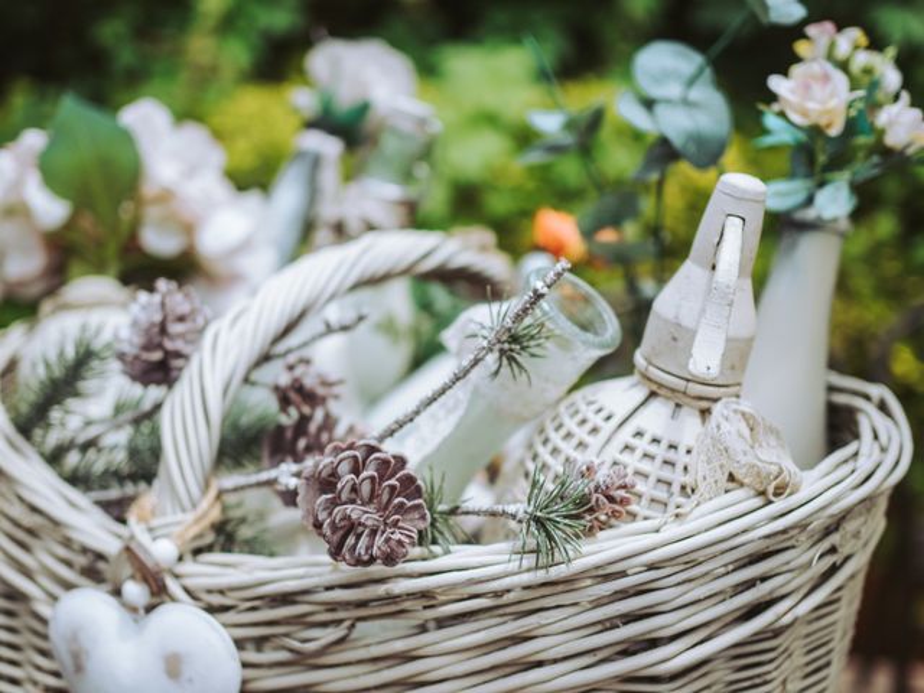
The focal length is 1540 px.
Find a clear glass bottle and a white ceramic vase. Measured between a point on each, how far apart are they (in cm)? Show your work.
Clear glass bottle: at (506, 390), depth ≈ 75.3 cm
White ceramic vase: at (797, 337), depth ≈ 81.0 cm
Gap in the image plane ≈ 15.7 cm
Depth gap = 81.0 - 75.3 = 5.7 cm
Total distance = √(gap in the image plane² + depth gap²) = √(15.7² + 5.7²) = 16.7 cm
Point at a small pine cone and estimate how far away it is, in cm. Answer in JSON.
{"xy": [303, 419], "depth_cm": 80.1}
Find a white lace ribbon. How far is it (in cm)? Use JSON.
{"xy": [741, 454], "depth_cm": 70.7}
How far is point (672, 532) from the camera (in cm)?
68.3
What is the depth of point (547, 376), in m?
0.75
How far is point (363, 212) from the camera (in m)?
1.02
